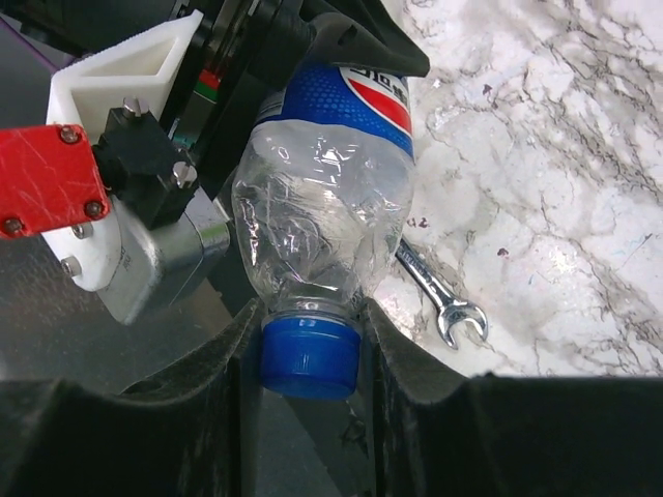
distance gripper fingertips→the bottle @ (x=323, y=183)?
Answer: 0.044 metres
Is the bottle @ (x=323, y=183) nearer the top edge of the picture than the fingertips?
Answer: Yes
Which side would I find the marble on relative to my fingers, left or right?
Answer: Right
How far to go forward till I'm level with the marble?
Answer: 0.185 metres
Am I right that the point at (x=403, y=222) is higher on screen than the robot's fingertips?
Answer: Yes
